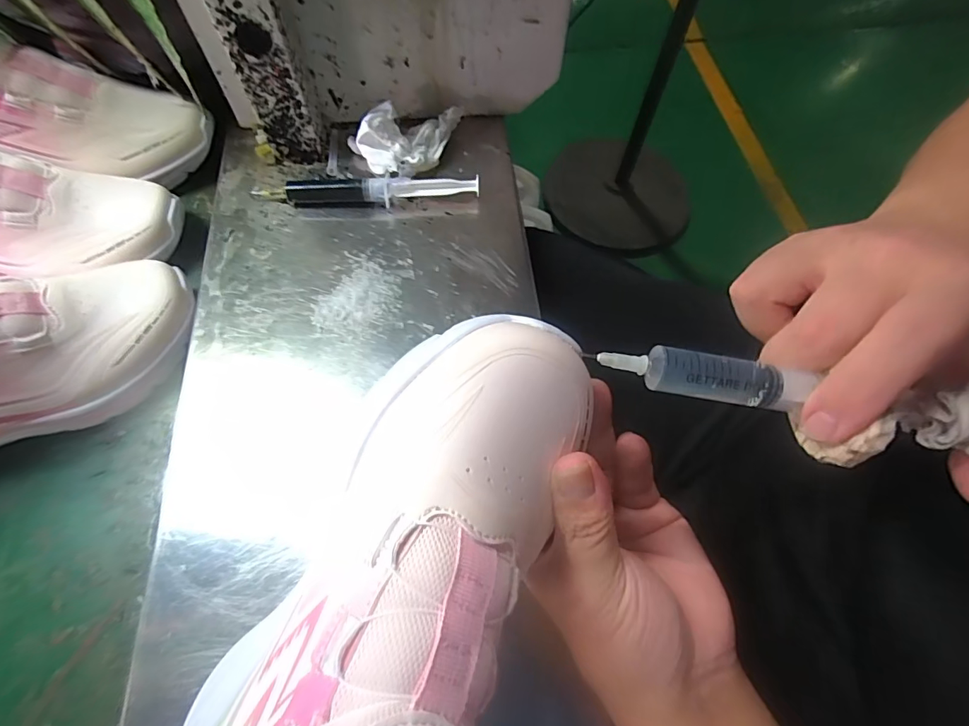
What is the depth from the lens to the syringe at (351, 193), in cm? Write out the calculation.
Edges: (251, 192), (479, 192)
Real size across the view ≈ 17.3 cm
Size in pixels = 479 − 251 = 228 px
Focal length ≈ 470 px
Distance from the camera = focal length × real size / size in pixels = 470 × 17.3 / 228 = 35.7 cm
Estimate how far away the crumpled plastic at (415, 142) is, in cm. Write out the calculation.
Edges: (348, 139), (449, 139)
Real size across the view ≈ 7.8 cm
Size in pixels = 449 − 348 = 101 px
Distance from the camera = focal length × real size / size in pixels = 470 × 7.8 / 101 = 36.3 cm
